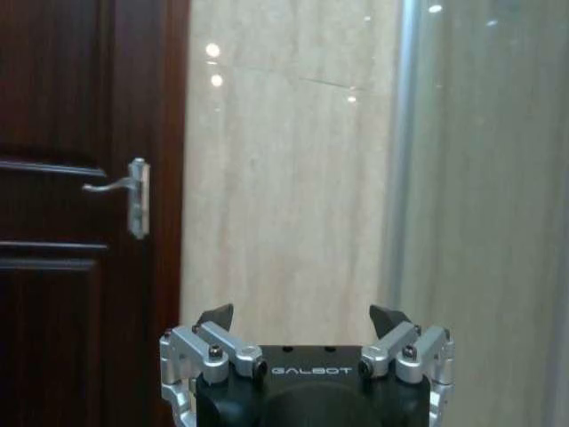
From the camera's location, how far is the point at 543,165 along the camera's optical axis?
0.824 meters

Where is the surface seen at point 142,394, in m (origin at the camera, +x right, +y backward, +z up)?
(-0.381, -0.760, -0.349)

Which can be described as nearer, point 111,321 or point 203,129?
point 203,129

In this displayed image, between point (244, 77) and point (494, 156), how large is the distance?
67.6cm

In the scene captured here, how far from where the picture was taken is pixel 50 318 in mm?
700

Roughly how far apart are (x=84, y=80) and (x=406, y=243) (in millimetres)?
822

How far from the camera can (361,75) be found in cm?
71.3

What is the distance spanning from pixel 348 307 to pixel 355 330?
5.2 centimetres

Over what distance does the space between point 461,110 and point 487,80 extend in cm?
9.8

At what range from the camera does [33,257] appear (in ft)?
2.248

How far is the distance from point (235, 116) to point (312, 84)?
19.1 cm

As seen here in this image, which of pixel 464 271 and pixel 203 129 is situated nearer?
pixel 203 129

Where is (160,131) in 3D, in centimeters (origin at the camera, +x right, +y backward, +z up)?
(-26.9, -61.5, 13.6)

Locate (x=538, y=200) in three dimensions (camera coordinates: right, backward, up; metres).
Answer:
(0.714, -0.833, 0.035)

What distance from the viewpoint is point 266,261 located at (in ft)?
2.275

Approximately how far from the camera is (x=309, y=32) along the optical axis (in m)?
0.680

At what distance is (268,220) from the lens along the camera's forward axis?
0.688m

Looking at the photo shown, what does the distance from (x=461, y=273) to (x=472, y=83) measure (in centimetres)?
38.2

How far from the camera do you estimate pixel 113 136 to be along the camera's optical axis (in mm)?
699

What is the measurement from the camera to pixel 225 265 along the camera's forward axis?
0.675 m
